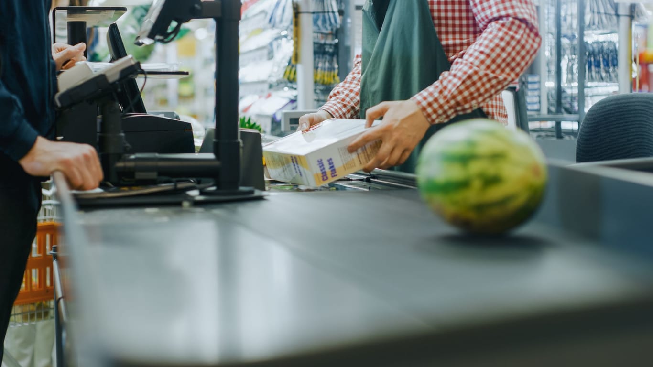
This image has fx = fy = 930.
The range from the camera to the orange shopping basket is 9 feet.
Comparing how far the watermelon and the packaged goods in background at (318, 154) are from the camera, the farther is the packaged goods in background.
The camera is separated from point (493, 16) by 7 feet.
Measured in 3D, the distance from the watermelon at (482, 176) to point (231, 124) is 2 feet.
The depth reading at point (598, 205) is 5 feet.
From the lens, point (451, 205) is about 5 feet away.
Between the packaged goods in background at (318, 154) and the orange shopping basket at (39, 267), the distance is 4 feet.
